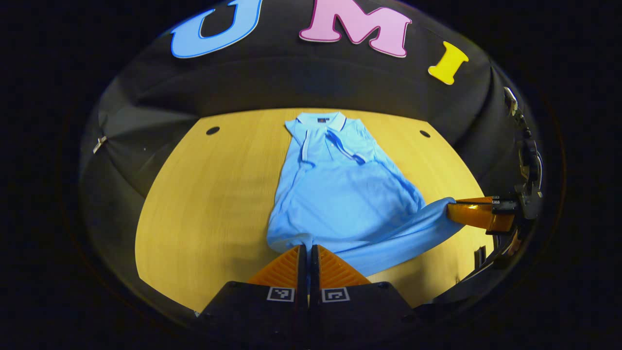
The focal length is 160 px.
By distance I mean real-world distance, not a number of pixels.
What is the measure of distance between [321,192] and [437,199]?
1.066ft

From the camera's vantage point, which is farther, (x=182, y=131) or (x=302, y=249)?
(x=182, y=131)

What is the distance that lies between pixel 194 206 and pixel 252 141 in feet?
0.87

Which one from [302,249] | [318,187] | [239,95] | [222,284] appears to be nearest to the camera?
[302,249]

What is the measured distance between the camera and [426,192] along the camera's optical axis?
32.9cm

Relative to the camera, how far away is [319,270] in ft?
0.31

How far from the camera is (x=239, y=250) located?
9.25 inches

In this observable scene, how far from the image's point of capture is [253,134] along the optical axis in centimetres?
45.2

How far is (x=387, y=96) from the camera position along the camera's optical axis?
45.8 centimetres

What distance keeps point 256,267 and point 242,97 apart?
0.55 metres

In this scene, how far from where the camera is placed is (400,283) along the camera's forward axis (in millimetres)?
190

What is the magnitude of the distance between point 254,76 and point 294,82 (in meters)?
0.13

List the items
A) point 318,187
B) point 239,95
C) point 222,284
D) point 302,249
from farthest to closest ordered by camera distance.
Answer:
point 239,95, point 318,187, point 222,284, point 302,249

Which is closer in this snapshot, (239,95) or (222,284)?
(222,284)

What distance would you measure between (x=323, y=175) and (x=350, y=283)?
0.29m

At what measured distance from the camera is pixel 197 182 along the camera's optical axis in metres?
0.32

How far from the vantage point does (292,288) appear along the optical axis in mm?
71

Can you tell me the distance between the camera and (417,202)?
0.976 ft

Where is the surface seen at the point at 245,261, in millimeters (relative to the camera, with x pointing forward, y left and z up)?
(223, 115, -166)

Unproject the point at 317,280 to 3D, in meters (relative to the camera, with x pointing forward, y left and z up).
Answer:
(0.081, -0.005, -0.075)

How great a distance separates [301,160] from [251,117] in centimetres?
32.6

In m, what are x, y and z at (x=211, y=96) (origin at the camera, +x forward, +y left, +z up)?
(0.380, 0.339, 0.322)

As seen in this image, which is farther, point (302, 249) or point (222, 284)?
point (222, 284)
